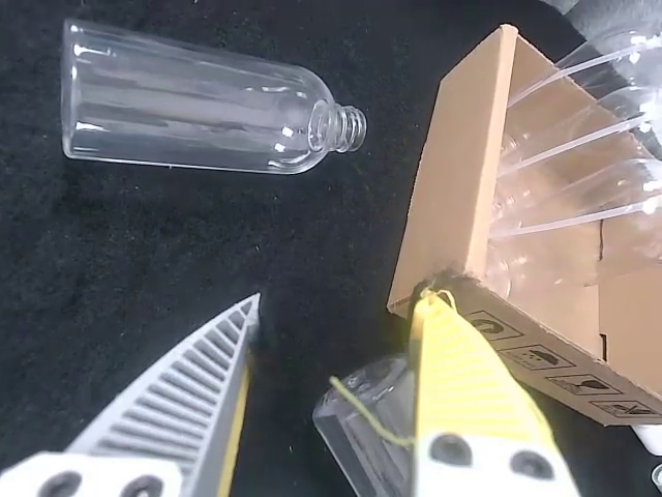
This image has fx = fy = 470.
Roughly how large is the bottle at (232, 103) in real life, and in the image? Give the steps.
True size ~ 11.0 cm
Edges: (62, 88), (363, 115)
Size in pixels = sqrt((363 - 62)**2 + (115 - 88)**2) = 302 px
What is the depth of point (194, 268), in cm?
17.1
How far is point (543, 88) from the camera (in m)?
0.259
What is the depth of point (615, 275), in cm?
27.7
